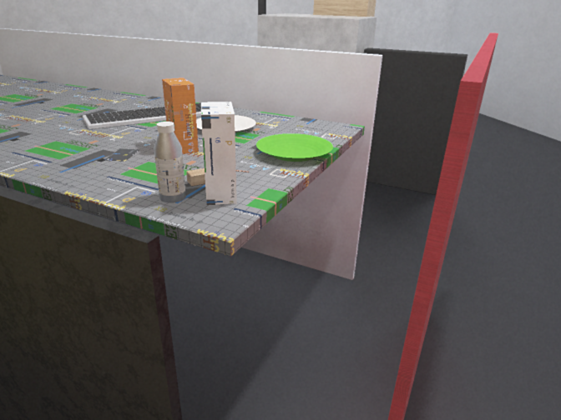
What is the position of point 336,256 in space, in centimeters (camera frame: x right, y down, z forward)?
(22.0, 18.1, 163.5)

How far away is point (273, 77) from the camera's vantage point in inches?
57.03

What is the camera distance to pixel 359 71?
1314 mm

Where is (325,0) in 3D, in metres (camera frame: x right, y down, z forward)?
(0.249, -1.173, 2.333)

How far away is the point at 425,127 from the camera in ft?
7.415

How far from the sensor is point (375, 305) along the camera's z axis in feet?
4.973

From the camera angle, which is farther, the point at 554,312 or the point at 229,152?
the point at 554,312

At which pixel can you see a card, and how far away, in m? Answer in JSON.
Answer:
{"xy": [122, 155], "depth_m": 1.029}

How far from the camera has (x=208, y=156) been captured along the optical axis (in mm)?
751

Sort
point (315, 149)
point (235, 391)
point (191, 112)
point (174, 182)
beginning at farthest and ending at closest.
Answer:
point (235, 391) > point (315, 149) > point (191, 112) > point (174, 182)

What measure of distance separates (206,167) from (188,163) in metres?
0.247

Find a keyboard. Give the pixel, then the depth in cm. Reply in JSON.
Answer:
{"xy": [128, 117], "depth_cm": 129.1}

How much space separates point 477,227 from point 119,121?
1691 mm

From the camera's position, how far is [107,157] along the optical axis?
1011mm

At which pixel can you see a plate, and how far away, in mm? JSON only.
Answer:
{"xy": [294, 147], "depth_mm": 1106}

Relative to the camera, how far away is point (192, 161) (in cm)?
100.6

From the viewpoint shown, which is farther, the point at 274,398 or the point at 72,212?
the point at 274,398

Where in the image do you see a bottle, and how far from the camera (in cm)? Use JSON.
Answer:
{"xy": [169, 164], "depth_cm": 76.6}

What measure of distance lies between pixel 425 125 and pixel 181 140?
1.620 metres

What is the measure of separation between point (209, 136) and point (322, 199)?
2.876ft

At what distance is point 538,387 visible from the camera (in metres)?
1.212
